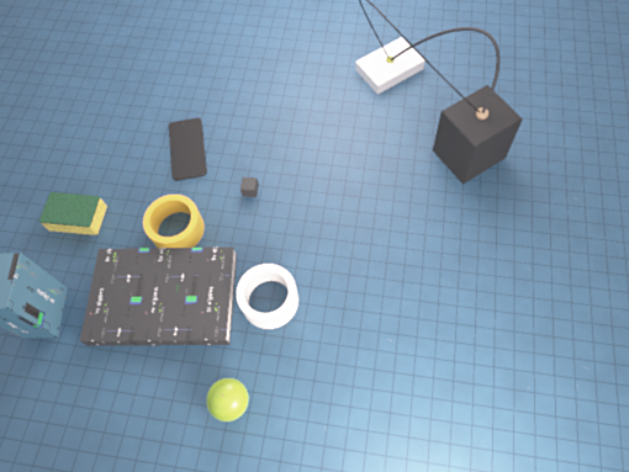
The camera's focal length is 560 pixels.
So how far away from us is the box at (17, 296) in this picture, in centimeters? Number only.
87.5
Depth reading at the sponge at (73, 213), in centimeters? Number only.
105.3
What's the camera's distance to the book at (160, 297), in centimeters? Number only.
98.0
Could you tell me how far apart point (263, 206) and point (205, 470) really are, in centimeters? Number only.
46.7
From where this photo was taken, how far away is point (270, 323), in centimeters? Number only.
95.0
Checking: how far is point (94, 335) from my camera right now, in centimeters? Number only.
95.8
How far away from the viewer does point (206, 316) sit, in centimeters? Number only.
96.1
